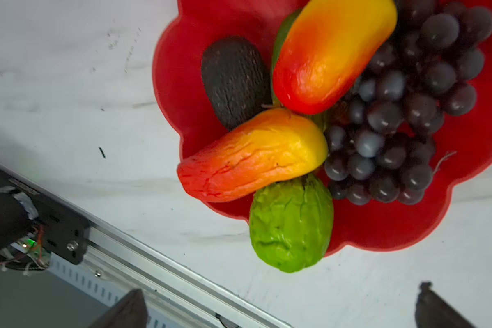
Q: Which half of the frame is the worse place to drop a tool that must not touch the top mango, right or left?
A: right
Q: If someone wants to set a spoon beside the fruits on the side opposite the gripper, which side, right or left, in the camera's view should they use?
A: right
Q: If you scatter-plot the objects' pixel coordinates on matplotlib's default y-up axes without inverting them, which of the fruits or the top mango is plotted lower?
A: the top mango
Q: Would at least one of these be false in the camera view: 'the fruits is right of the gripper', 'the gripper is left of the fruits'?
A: no
